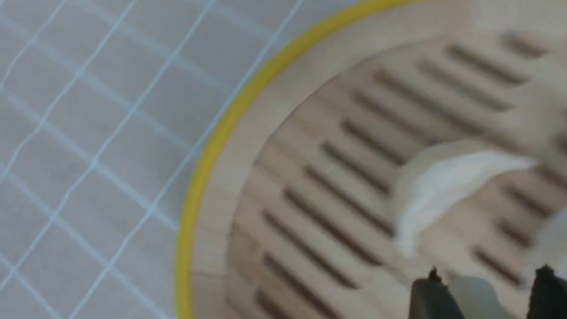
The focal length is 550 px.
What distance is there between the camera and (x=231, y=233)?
25.1 cm

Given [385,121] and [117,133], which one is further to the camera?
[117,133]

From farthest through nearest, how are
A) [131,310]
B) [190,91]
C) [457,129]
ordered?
[190,91], [131,310], [457,129]

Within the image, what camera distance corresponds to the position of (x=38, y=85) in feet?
1.253

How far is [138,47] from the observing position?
36.4 cm

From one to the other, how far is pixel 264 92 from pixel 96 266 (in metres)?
0.152

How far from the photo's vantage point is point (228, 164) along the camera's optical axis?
25.0 centimetres

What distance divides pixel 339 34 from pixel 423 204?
8.7cm

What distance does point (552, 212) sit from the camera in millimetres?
217

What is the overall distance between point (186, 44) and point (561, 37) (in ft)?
0.708

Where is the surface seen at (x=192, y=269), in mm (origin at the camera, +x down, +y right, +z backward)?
(47, -39, -229)

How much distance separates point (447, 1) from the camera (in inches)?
9.15

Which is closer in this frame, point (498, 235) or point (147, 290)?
point (498, 235)

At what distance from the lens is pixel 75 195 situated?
0.340m

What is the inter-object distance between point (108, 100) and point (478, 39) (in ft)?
0.756

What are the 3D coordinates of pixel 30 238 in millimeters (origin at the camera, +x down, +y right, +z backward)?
(50, -159, -340)

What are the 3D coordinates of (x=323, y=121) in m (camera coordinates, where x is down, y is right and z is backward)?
(-0.018, 0.019, -0.259)

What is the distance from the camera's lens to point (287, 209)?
0.819 feet

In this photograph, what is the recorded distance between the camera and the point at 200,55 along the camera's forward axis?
34.5 centimetres

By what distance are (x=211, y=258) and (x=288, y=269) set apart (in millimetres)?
35

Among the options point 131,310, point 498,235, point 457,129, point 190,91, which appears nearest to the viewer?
point 498,235

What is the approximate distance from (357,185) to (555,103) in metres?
0.087

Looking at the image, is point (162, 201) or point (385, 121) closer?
point (385, 121)
